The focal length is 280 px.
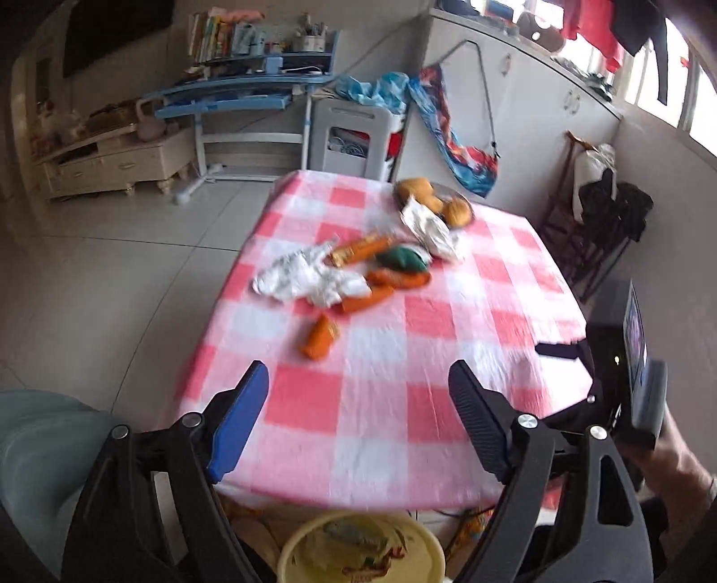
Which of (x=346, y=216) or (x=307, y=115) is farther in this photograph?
(x=307, y=115)

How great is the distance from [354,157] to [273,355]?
3.726ft

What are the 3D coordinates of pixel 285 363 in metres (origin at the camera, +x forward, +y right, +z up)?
(0.225, -0.061, -0.061)

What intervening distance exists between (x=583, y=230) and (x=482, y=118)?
0.717 metres

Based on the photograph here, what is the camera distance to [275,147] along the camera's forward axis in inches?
52.78

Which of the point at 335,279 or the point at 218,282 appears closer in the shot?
the point at 335,279

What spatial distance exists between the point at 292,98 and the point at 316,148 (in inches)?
13.61

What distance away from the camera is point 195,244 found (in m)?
0.931

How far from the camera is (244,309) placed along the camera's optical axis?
0.254 m

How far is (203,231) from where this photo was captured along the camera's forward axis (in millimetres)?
993

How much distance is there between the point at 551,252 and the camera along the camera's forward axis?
1.251 metres

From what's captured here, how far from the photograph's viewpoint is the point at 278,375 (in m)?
0.215

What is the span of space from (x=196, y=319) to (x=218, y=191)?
0.813m

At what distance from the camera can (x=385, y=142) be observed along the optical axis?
1.055 m

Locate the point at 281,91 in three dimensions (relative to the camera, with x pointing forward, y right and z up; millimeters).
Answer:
(802, -282, 742)

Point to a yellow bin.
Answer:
(359, 552)

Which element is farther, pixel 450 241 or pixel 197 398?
pixel 450 241

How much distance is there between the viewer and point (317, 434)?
18.7cm

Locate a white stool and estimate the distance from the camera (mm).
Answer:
(354, 135), 1090 mm
